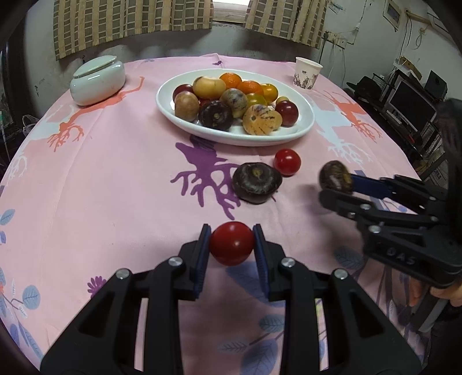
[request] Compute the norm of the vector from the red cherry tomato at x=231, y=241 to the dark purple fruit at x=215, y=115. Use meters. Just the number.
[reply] 0.154
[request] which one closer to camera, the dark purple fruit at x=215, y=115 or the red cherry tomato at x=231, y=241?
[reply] red cherry tomato
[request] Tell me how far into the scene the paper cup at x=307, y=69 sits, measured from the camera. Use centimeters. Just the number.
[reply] 33.9
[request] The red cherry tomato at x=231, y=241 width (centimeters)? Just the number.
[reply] 2.8
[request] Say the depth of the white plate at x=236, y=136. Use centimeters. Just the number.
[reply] 18.0
